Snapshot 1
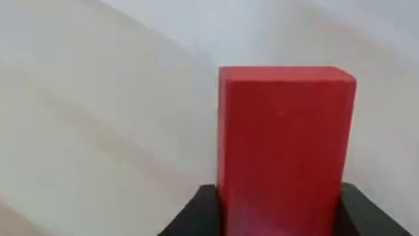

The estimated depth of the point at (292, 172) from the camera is 3.5 inches.
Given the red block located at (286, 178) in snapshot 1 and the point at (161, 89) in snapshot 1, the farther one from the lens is the point at (161, 89) in snapshot 1.
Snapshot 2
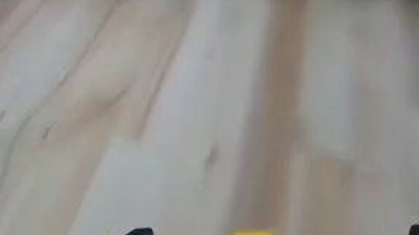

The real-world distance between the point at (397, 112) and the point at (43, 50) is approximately 11.9 inches.
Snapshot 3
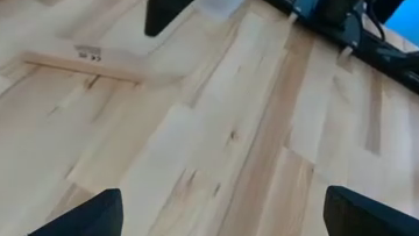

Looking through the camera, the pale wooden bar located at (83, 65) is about 15.3 inches away.
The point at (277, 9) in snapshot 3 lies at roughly 25.7 inches from the camera.
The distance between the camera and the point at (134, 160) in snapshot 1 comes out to 6.7 inches.
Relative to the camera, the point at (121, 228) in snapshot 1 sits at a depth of 6.6 inches.
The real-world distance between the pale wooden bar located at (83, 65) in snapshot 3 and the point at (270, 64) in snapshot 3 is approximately 10.3 inches.
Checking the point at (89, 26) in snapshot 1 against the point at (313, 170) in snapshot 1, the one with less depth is the point at (313, 170) in snapshot 1.
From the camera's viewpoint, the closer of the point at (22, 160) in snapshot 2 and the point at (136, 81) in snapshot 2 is the point at (22, 160) in snapshot 2.
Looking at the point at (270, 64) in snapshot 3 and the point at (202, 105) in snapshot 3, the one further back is the point at (270, 64) in snapshot 3.
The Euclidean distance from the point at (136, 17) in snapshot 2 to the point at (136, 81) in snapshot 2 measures 3.5 inches.
